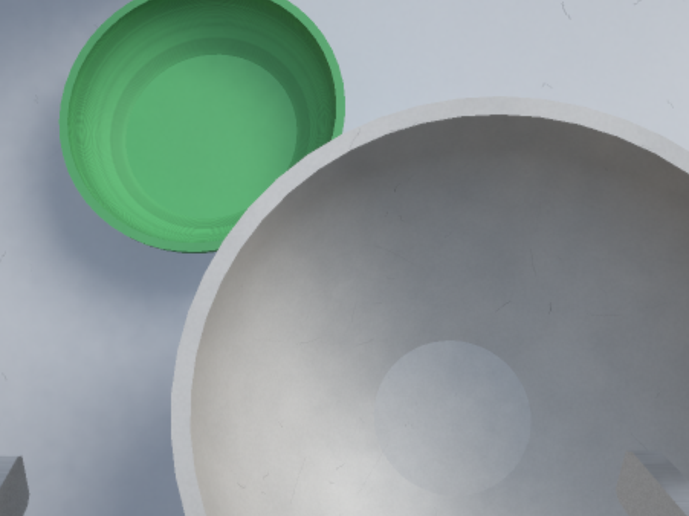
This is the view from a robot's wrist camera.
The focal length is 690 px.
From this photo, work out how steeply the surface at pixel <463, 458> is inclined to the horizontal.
0 deg
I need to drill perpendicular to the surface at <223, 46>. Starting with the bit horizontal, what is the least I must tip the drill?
58 deg
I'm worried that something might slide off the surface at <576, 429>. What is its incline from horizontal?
40 deg
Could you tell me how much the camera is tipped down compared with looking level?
75 deg
